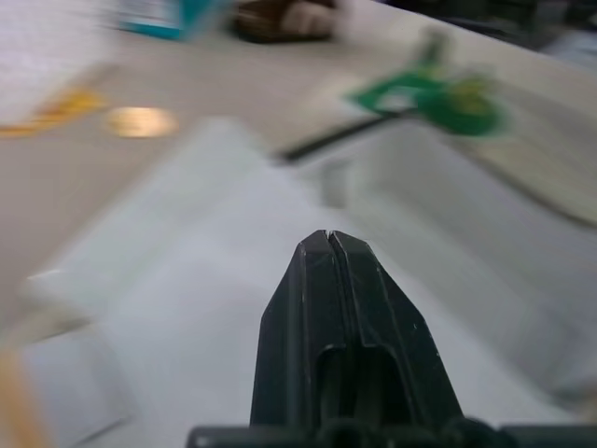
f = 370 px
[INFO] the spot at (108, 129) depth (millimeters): 254
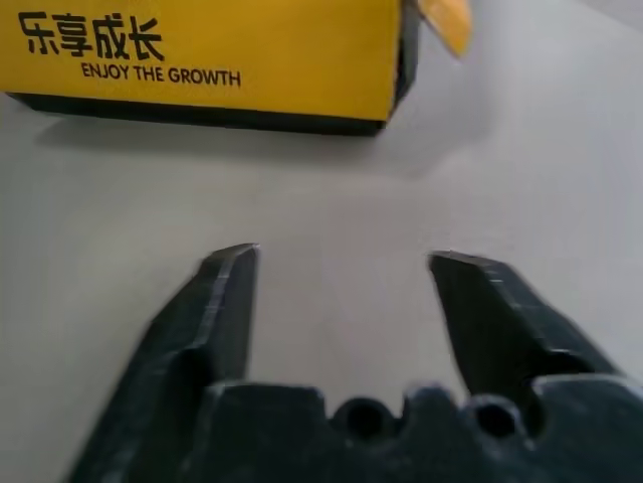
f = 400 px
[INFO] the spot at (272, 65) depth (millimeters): 128
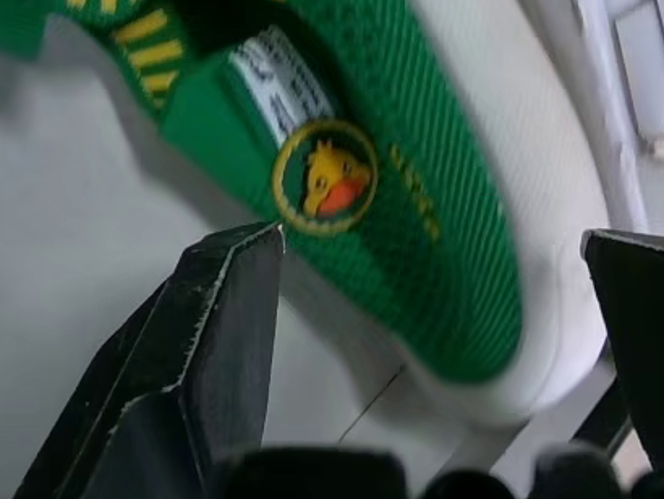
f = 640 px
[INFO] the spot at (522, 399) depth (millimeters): 130
